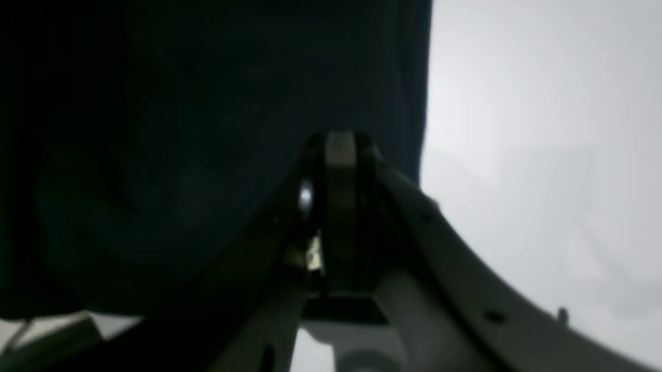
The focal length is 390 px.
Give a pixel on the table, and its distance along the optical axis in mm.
(597, 99), 202 millimeters
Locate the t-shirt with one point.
(163, 99)
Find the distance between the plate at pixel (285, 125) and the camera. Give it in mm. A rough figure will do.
not in this picture
